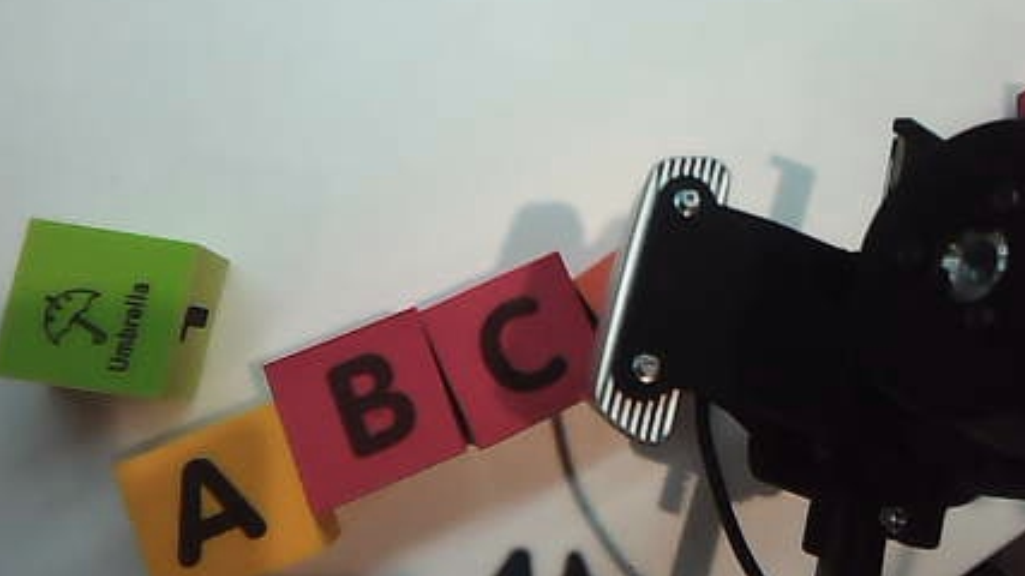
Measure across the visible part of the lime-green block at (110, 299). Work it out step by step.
True size ~ 4.9 cm
Endpoints: (96, 389), (122, 233)
Size in the image = sqrt((122 - 96)**2 + (389 - 233)**2) = 158 px
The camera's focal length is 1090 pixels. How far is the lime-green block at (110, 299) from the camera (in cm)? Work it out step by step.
Depth = focal length * true size / size in the image = 1090 * 4.9 / 158 = 33.8 cm
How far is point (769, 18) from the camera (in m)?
0.458
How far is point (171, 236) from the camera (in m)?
0.401
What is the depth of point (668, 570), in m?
0.405
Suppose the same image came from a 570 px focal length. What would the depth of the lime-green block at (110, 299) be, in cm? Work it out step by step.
Depth = focal length * true size / size in the image = 570 * 4.9 / 158 = 17.7 cm
